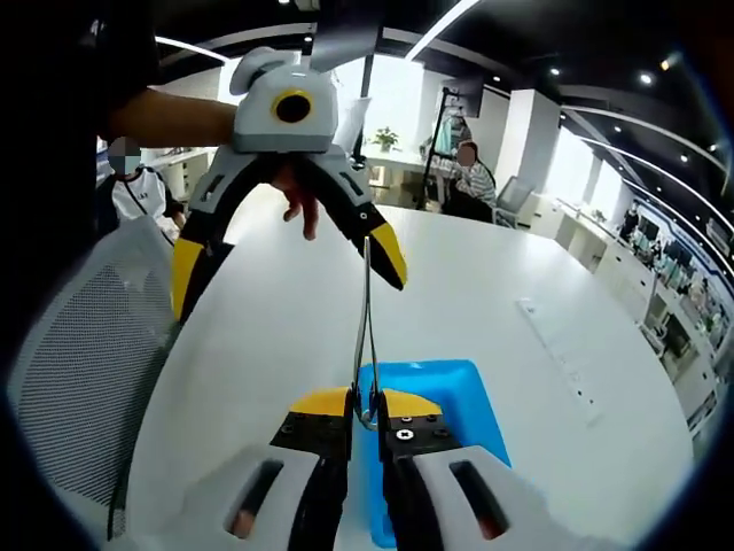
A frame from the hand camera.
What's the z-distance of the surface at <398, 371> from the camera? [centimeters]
22.0cm.

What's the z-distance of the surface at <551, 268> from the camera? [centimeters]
60.2cm.

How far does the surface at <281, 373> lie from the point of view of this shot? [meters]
0.246m.

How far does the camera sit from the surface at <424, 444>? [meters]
0.062m.

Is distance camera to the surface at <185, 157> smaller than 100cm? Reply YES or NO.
NO.

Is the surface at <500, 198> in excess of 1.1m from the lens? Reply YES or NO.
YES.

